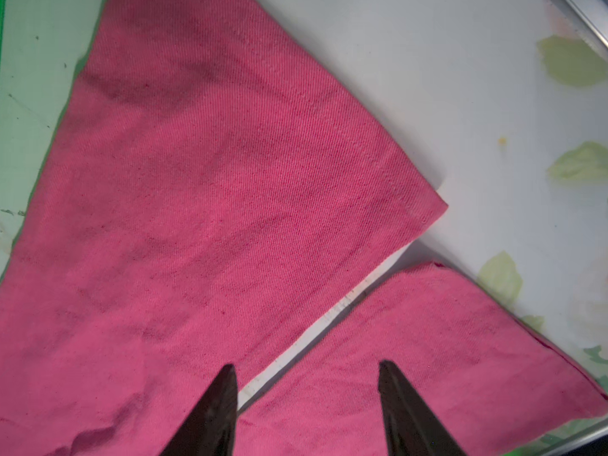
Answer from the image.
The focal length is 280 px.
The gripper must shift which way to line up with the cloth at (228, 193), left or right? left
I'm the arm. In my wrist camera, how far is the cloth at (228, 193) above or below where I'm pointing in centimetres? up: 1.3 centimeters
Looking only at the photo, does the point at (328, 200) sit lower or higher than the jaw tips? higher
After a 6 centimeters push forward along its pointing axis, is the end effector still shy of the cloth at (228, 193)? yes
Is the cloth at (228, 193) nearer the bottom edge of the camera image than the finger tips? no
